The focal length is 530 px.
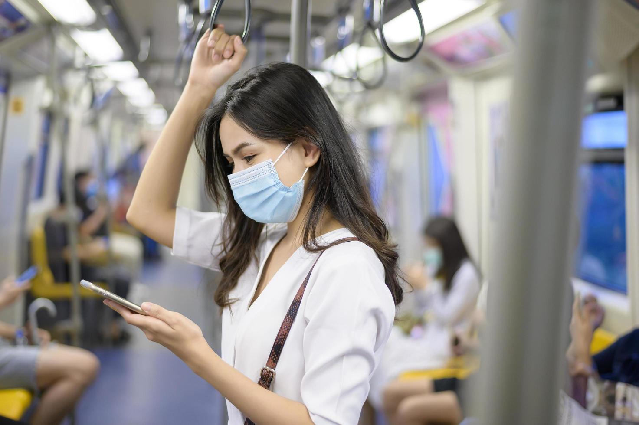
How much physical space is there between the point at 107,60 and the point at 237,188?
353 cm

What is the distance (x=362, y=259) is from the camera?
3.54 ft

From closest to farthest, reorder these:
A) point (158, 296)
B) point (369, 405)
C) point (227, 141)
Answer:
1. point (227, 141)
2. point (369, 405)
3. point (158, 296)

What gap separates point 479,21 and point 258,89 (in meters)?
2.78

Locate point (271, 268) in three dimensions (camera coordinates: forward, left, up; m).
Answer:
(1.32, 0.12, -0.14)

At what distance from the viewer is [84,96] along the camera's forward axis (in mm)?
6270

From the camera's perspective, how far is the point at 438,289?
3.71 m

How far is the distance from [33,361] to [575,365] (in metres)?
2.59

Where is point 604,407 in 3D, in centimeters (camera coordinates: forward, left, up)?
(201, -108, -74)

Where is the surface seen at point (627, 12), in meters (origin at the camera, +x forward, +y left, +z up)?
(2.04, -1.18, 0.77)

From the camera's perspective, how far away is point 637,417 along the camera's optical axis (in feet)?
6.36

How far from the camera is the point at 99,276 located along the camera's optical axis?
5.54 m

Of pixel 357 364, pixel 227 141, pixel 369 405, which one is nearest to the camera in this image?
pixel 357 364

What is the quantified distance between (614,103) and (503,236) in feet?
7.78

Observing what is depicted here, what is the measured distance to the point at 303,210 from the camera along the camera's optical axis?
4.20 feet

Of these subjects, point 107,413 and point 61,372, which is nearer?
point 61,372

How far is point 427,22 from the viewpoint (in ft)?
11.3

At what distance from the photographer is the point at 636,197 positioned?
2471 mm

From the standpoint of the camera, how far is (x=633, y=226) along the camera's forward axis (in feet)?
8.29

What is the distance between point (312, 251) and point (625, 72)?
6.69 ft

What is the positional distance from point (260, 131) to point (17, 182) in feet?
10.2

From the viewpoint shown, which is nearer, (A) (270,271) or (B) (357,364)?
(B) (357,364)
